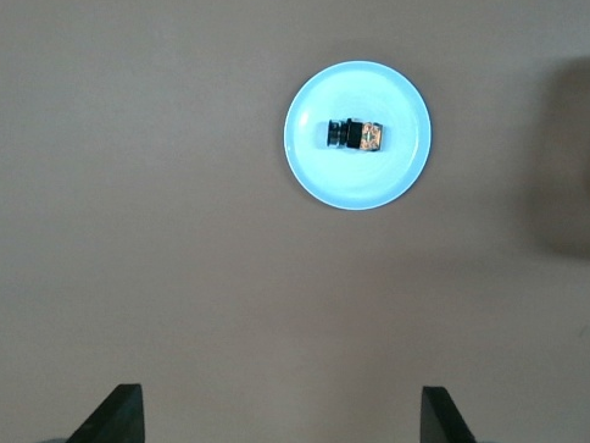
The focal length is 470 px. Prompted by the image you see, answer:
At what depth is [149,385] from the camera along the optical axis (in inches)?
27.67

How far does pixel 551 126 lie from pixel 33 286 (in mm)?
746

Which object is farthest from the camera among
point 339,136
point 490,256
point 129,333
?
point 129,333

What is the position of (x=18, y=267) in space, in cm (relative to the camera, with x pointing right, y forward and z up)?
(-39.7, 68.9, -6.7)

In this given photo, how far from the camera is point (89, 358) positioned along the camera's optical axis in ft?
2.308

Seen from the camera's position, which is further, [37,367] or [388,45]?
[37,367]

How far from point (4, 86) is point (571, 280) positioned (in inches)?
31.80

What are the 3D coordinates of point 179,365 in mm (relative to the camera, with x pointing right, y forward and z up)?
(-168, 693, -211)

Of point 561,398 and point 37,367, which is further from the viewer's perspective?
point 37,367

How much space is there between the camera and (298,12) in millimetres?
599

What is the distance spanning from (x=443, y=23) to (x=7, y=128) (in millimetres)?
592

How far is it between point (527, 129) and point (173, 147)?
18.22 inches

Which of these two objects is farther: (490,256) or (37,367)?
(37,367)

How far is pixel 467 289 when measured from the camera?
63.7 centimetres

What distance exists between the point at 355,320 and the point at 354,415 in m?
0.148

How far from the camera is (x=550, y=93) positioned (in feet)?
1.926

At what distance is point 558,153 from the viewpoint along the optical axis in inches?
23.55

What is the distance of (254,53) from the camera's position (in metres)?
0.612

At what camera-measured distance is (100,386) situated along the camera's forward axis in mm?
710

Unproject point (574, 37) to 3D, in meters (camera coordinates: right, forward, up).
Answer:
(0.347, 0.574, 0.229)

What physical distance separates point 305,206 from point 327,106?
5.26 inches

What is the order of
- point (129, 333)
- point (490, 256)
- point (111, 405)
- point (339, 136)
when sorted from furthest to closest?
point (129, 333)
point (490, 256)
point (339, 136)
point (111, 405)

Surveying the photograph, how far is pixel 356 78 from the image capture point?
1.958 feet
